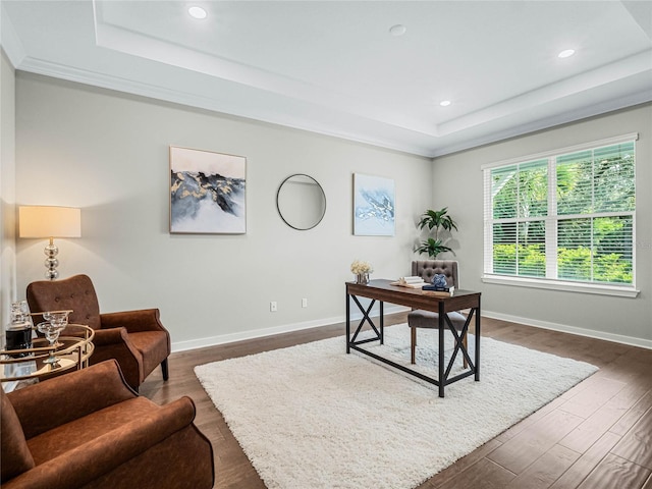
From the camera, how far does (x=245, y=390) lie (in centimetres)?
256

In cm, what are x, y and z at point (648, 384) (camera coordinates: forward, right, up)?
(266, 261, -114)

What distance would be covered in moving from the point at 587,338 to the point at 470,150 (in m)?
3.07

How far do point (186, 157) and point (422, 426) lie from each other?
10.8ft

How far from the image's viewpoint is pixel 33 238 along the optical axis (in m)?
2.83

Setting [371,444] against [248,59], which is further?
[248,59]

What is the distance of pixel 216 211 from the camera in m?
3.69

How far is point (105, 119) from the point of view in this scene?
3.15 metres

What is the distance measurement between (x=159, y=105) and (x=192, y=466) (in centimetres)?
338

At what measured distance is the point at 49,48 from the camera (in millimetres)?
2662

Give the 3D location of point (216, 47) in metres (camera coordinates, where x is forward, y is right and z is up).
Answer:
(2.96, -0.99, 1.78)

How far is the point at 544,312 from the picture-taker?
4395mm

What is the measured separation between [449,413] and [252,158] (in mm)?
3277

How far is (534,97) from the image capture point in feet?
12.7

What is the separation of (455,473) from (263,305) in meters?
2.80

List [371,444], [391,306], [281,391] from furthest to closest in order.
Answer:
1. [391,306]
2. [281,391]
3. [371,444]

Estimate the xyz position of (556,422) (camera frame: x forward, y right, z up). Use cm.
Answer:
(213, 150, -116)

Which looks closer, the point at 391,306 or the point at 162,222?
the point at 162,222

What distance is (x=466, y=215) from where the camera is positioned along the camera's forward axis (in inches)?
211

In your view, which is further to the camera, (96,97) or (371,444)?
(96,97)

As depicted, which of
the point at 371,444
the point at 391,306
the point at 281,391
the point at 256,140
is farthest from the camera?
the point at 391,306

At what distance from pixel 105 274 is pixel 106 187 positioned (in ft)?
2.73

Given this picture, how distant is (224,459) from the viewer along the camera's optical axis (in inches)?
70.2
